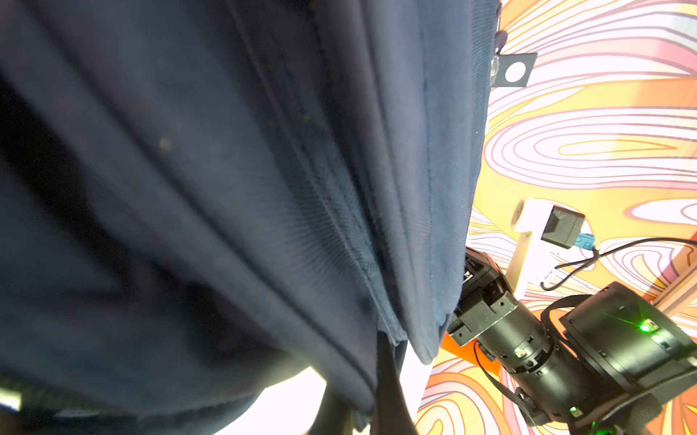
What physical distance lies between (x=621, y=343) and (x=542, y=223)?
0.341 ft

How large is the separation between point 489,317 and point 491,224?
60.5 centimetres

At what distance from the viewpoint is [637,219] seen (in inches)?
20.42

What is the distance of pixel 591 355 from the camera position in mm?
204

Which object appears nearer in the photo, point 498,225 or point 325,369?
point 325,369

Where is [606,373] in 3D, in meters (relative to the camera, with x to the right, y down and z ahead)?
(0.214, 0.124, 0.202)

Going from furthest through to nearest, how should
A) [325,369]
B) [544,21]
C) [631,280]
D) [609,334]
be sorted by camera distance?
[631,280]
[544,21]
[609,334]
[325,369]

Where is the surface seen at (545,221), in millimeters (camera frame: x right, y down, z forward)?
(173, 6, 215)

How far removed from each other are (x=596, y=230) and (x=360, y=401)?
0.784 metres

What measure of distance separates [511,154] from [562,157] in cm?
9.0

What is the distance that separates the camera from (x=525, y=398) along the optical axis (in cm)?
23.2

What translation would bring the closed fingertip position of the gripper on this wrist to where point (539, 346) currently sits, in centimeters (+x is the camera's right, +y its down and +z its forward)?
(17.2, 6.2, 12.5)

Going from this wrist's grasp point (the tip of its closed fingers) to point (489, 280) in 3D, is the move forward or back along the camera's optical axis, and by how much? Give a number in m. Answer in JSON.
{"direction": "forward", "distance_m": 0.134}

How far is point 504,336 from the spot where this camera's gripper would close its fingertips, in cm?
19.8

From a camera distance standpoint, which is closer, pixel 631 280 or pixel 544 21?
pixel 544 21

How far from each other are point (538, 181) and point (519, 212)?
45.4cm

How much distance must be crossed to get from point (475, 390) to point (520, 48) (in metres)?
0.770

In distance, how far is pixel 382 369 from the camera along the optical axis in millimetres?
71

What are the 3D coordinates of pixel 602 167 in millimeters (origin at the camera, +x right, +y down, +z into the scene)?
(503, -88, 484)

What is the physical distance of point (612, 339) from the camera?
0.199 m

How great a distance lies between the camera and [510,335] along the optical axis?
221mm

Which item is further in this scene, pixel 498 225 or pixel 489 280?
pixel 498 225

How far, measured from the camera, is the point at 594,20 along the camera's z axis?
35.3 centimetres

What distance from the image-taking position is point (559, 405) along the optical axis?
21.5cm

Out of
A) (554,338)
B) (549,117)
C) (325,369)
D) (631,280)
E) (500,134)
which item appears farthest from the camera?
(631,280)

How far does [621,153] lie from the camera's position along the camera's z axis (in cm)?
45.1

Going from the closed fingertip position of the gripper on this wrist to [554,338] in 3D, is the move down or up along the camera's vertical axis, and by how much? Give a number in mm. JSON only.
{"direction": "down", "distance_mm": 57}
